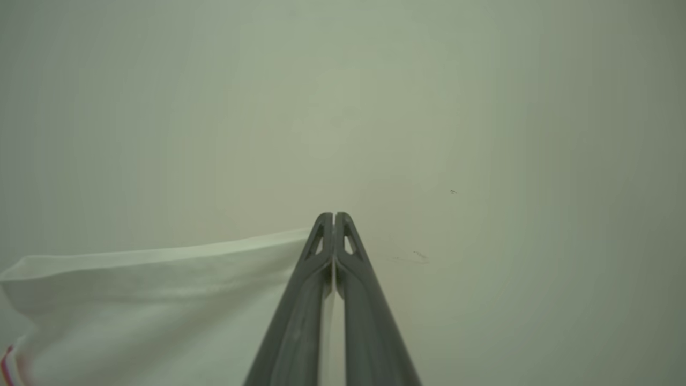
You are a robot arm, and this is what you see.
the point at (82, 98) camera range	0.424m
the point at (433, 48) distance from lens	0.411m
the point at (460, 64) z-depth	0.407m
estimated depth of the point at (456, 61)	0.407m
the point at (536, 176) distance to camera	0.418m
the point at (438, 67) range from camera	0.411m
